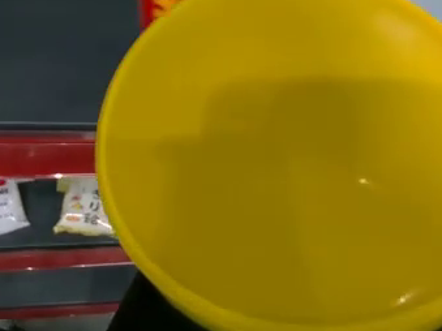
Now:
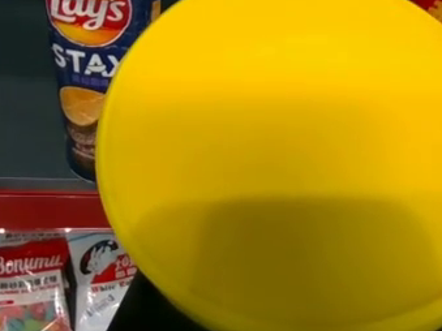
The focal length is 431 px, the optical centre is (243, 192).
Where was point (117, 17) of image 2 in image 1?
out of view
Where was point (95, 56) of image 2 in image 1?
out of view
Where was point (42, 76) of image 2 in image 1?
out of view
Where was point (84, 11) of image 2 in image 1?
out of view
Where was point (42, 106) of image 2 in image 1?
out of view
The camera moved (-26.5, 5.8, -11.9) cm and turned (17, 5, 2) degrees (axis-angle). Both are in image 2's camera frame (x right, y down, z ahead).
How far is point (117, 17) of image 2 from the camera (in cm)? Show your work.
Match in image 1: out of view, so can't triangulate
Depth by eye ≈ 25.8 cm
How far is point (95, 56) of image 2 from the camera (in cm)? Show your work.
Match in image 1: out of view, so can't triangulate
Depth by eye ≈ 27.4 cm
